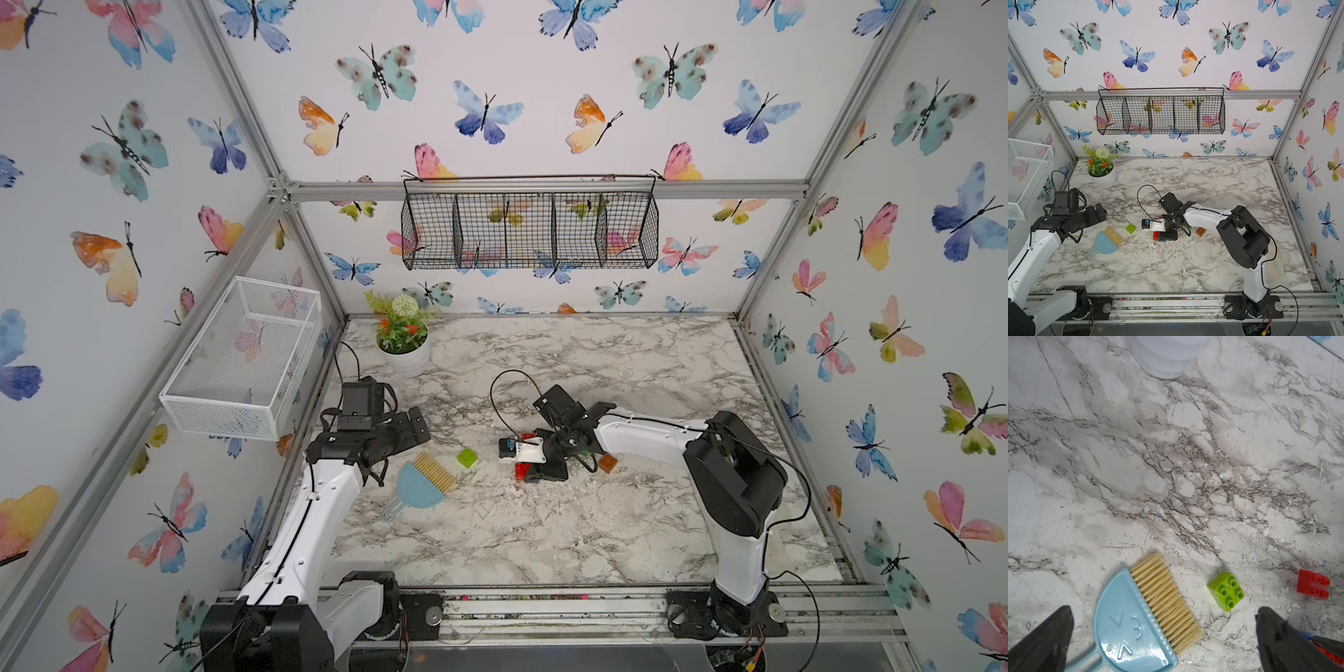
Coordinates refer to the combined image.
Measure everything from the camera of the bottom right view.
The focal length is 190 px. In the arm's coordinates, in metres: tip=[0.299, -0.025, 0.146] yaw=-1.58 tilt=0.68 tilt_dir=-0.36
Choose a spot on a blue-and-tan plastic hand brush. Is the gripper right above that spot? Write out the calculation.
Blue-and-tan plastic hand brush: at (1124, 623)
Going straight down, the gripper lands at: (1132, 573)
Gap right in the picture ≈ -0.008 m
Gap up in the picture ≈ -0.052 m
Picture right, in the arm's axes = (cos(yaw), sin(yaw)) = (cos(-1.58), sin(-1.58)) = (-0.009, -1.000)
Picture up, in the arm's axes = (-sin(yaw), cos(yaw)) = (1.000, -0.009)
Move = gap right × picture right + gap up × picture up = -0.008 × (-0.009, -1.000) + (-0.052) × (1.000, -0.009) = (-0.052, 0.008) m
Goal = tip + move = (0.299, -0.025) + (-0.052, 0.008) = (0.247, -0.017) m
Length of the move = √((-0.052)² + 0.008²) = 0.053 m
Lined up (within 0.02 m)? 0.053 ≥ 0.02, so no
